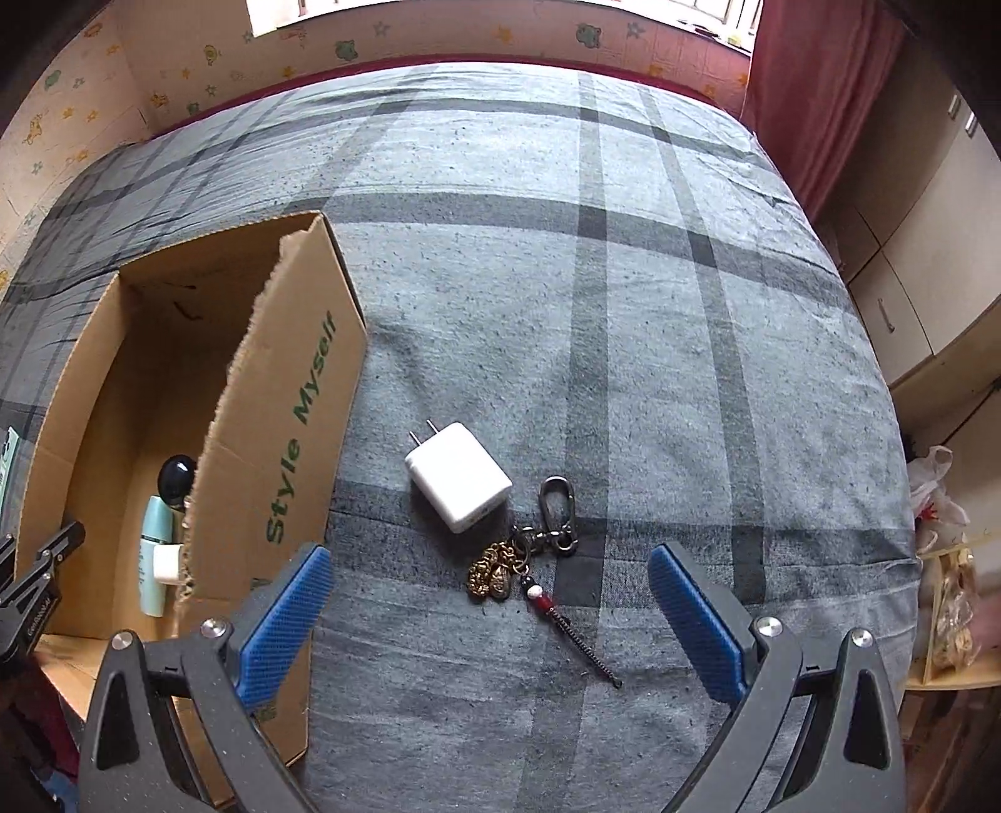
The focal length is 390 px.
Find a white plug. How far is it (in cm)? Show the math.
Position in the image: (450, 467)
Endpoints: (429, 438), (487, 513)
Apparent size = √((487 − 429)² + (513 − 438)²) = 95 px
True size ≈ 5.3 cm
Distance from the camera = focal length × true size ÷ apparent size = 390 × 5.3 ÷ 95 = 21.8 cm
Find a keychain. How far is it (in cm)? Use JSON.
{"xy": [505, 560], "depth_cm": 21.1}
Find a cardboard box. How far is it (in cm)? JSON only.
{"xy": [220, 348], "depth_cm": 26.3}
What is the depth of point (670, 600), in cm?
9.0
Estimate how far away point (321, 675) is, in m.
0.178
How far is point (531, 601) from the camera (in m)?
0.202
